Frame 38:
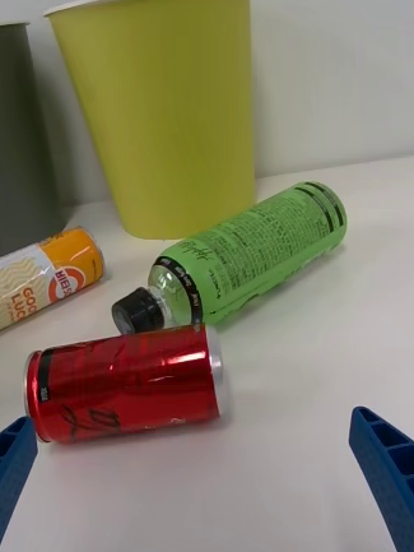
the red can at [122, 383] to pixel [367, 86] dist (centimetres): 52
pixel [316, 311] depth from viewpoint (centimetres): 36
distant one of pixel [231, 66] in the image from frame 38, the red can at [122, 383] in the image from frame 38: pixel [231, 66] in the image from frame 38
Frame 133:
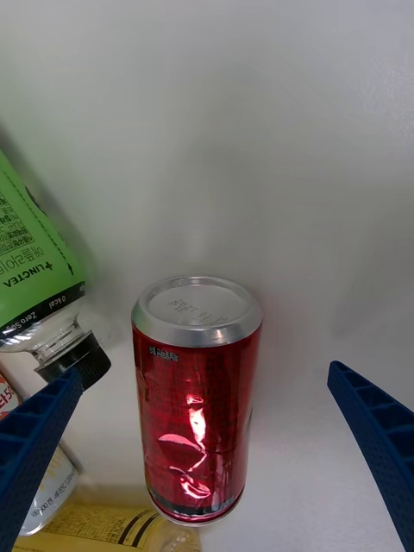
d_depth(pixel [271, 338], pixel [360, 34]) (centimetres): 5
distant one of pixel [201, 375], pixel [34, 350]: pixel [34, 350]
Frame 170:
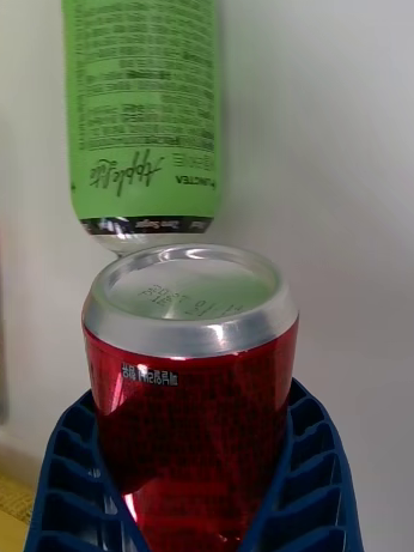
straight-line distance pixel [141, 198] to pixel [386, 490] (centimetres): 16
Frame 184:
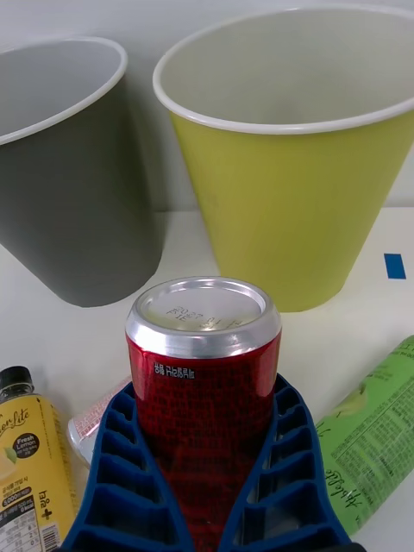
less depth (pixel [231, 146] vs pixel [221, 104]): pixel [231, 146]
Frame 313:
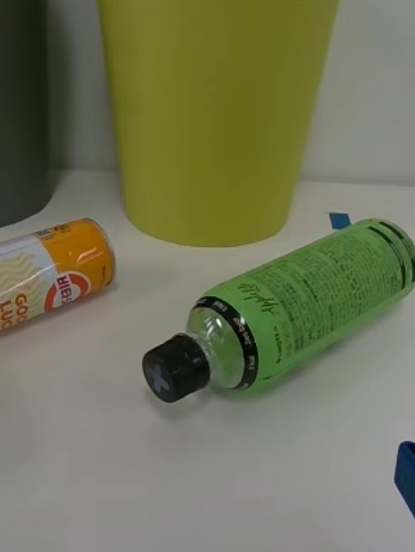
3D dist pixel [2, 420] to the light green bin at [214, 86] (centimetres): 27
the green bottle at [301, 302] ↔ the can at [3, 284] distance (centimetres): 18
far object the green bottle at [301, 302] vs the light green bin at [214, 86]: light green bin
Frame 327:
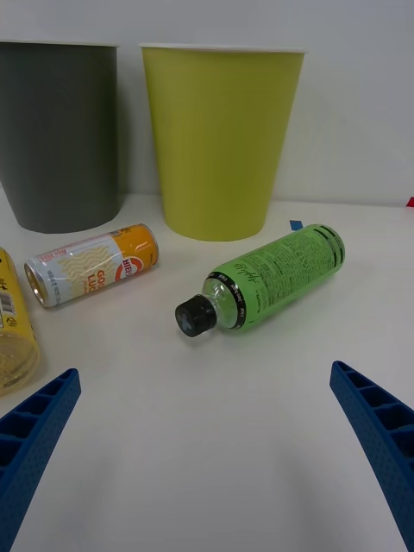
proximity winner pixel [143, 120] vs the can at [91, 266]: can at [91, 266]
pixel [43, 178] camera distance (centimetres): 44
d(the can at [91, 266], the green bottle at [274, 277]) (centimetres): 18
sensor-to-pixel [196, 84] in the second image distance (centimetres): 13
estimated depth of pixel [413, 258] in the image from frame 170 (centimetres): 19
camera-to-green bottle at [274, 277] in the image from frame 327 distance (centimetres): 31
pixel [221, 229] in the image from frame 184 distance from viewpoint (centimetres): 30
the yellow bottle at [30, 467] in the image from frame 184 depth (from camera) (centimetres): 25
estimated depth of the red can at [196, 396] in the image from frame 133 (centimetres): 12
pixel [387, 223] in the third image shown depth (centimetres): 19
